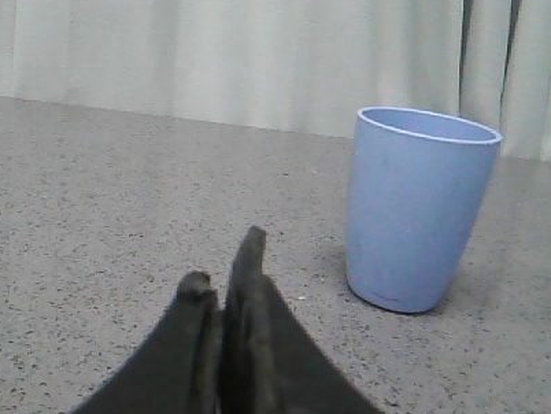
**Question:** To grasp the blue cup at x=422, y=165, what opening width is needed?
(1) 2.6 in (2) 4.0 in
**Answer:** 1

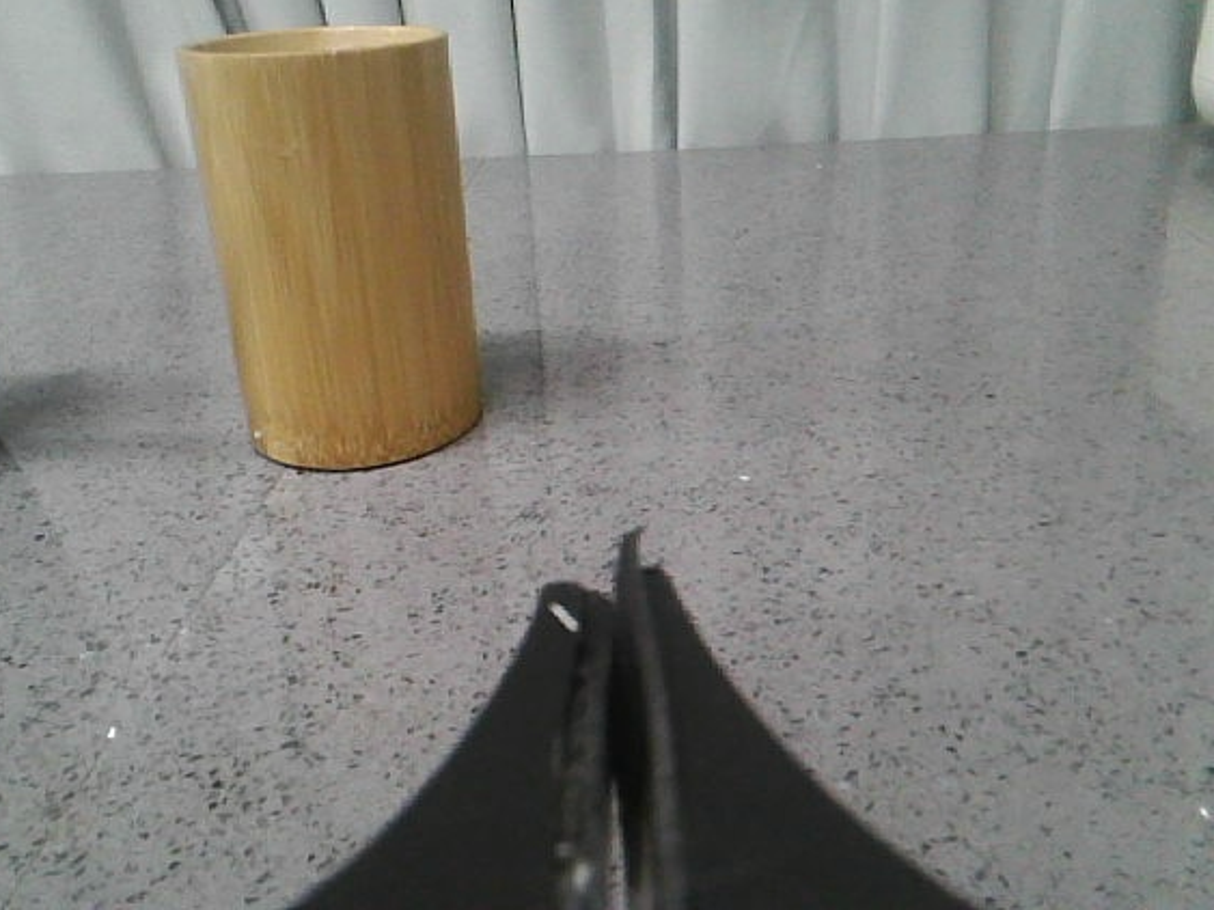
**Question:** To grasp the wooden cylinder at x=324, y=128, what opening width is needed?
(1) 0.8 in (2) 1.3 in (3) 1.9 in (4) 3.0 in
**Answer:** 4

